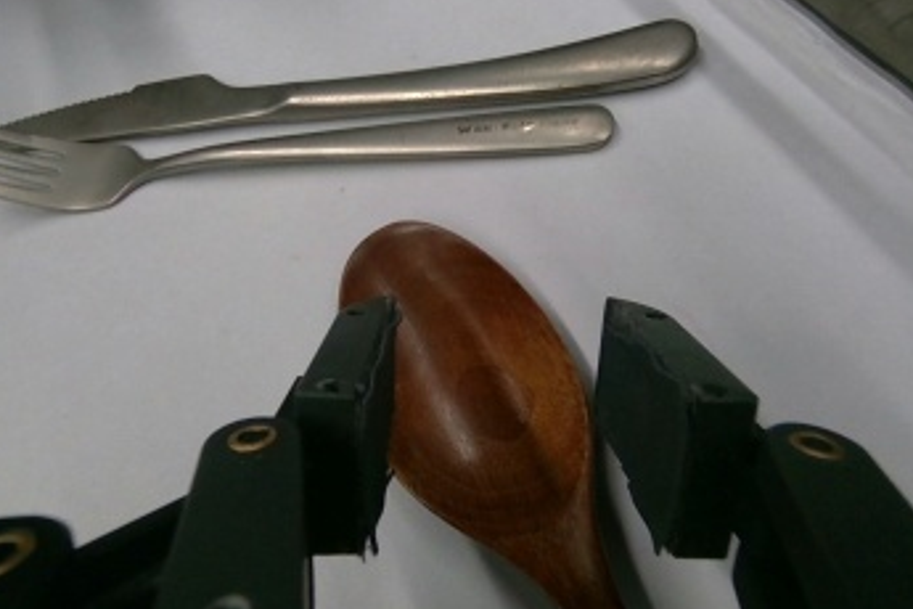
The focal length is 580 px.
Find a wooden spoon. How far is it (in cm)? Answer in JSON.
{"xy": [490, 427], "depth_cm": 10.3}
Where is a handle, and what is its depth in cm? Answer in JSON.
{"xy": [559, 131], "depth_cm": 13.9}
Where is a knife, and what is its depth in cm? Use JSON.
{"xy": [639, 56], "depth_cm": 14.2}
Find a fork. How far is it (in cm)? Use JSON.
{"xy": [54, 173], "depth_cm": 16.7}
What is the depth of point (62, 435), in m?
0.14
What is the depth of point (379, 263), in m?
0.11
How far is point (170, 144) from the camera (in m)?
0.17
